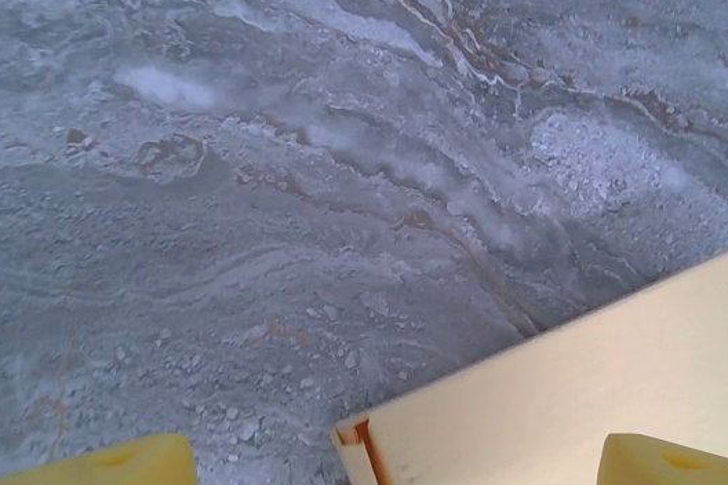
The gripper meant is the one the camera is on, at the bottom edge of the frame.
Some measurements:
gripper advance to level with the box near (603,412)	4.8cm.
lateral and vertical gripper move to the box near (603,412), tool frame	5.7cm to the right; 3.0cm down.
